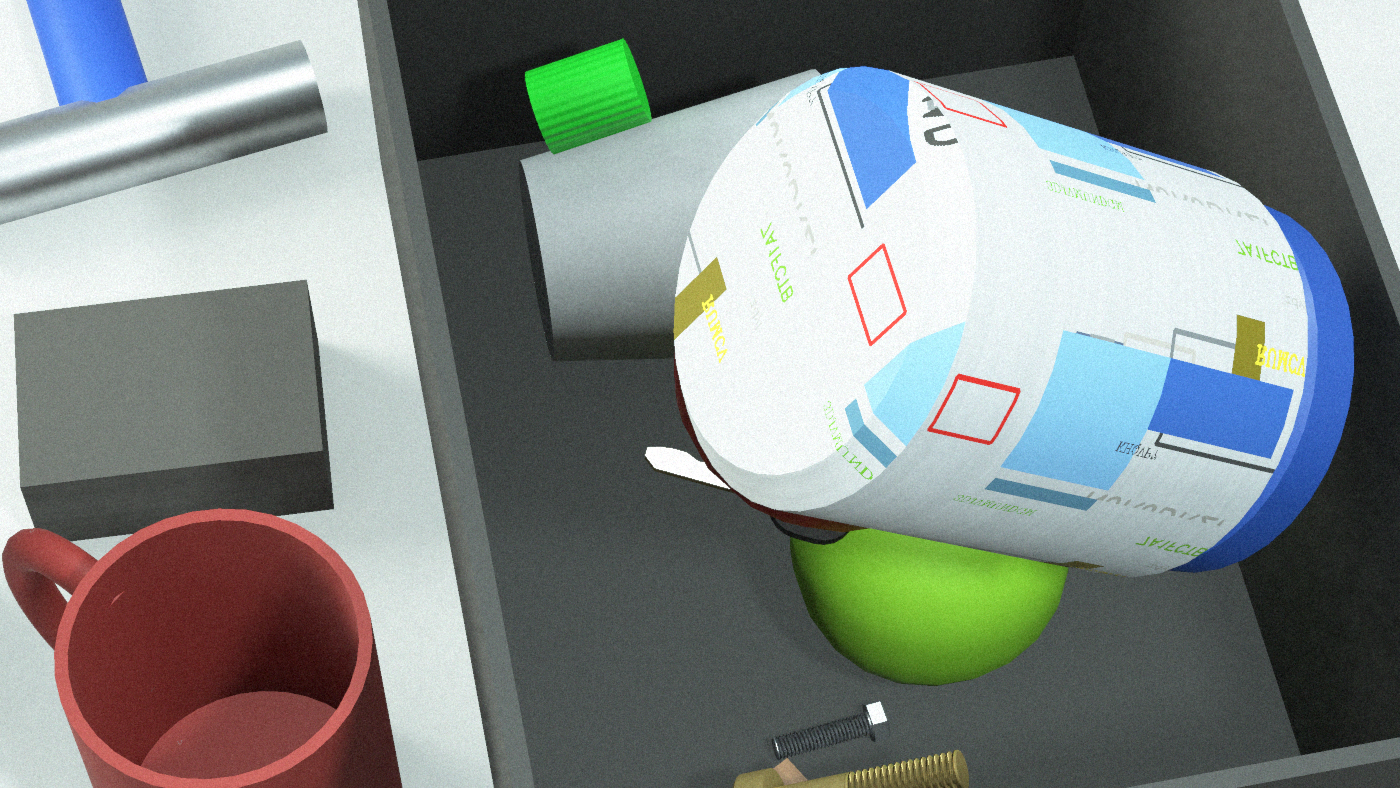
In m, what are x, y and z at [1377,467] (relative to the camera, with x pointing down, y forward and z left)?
(0.016, 0.706, -0.146)

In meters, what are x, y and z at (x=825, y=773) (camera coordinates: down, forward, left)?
(0.093, 0.805, -0.031)

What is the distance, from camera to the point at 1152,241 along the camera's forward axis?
2.054 feet

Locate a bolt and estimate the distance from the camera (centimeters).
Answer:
[836, 732], 80.4 centimeters

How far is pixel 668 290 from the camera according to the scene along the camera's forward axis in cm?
81.6

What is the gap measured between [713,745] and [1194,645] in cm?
12.4

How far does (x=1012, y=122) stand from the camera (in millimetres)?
624

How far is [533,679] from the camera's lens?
819 millimetres

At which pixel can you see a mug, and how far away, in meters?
[211,655], 0.795 meters

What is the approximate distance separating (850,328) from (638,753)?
0.228 metres

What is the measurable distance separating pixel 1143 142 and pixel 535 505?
7.28 inches

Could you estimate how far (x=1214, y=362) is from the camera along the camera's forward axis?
0.632 metres

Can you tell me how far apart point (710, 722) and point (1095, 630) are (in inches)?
3.94

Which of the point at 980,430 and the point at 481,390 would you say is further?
the point at 481,390

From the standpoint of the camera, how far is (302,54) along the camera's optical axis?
35.13 inches

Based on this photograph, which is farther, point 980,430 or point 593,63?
point 593,63

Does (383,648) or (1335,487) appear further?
(383,648)

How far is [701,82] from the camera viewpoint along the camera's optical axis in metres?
0.897

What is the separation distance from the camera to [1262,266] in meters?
0.646
